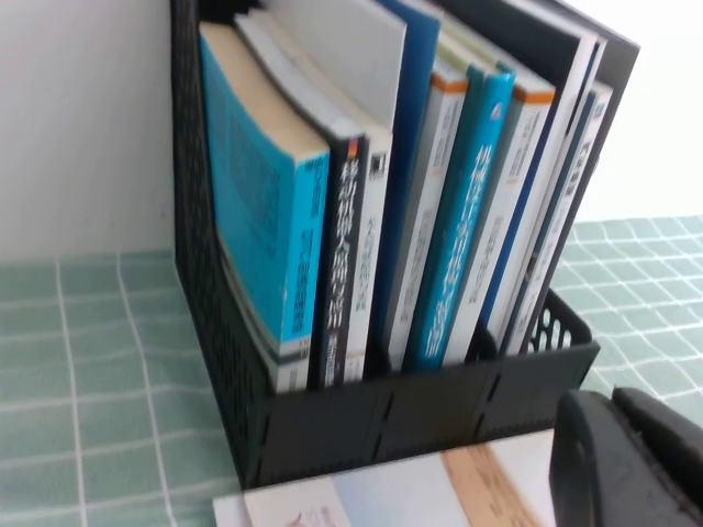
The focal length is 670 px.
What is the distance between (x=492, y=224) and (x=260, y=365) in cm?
16.0

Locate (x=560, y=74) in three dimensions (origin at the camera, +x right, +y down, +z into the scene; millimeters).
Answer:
(106, -102, 347)

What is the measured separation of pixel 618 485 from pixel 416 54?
0.273 meters

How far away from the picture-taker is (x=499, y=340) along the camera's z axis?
47.5 centimetres

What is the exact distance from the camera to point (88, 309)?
56.9 cm

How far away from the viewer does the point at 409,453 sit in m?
0.481

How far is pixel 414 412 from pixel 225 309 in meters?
0.147

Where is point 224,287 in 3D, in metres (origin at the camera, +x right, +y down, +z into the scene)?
(-0.088, 0.011, 0.457)

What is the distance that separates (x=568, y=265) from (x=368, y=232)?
20.60 inches

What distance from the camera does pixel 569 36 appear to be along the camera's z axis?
1.110ft

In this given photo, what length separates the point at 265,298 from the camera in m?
0.374

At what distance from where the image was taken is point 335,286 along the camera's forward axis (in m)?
0.357

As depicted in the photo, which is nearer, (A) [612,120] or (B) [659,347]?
(A) [612,120]

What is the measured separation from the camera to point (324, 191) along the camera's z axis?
318 millimetres

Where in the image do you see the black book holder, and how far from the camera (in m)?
(417, 411), 0.452 m

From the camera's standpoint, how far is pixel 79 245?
24.17 inches

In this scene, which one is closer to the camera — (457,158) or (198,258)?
(457,158)

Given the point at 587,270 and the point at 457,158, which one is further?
the point at 587,270
